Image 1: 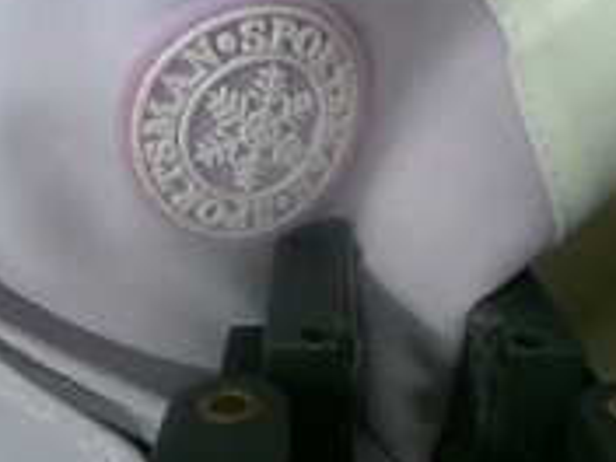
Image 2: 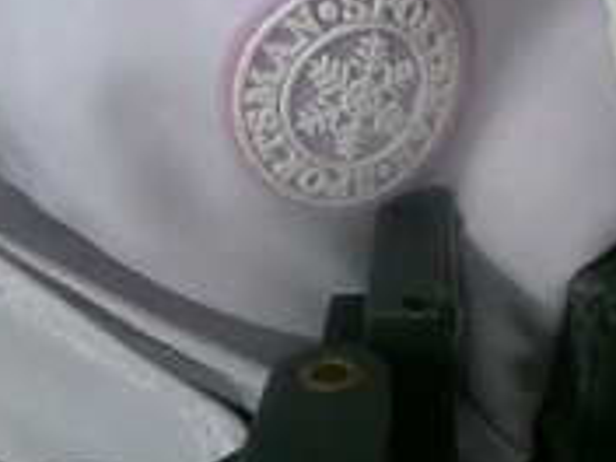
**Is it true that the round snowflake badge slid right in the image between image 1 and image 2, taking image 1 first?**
yes

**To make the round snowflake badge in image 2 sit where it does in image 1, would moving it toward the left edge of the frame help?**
yes

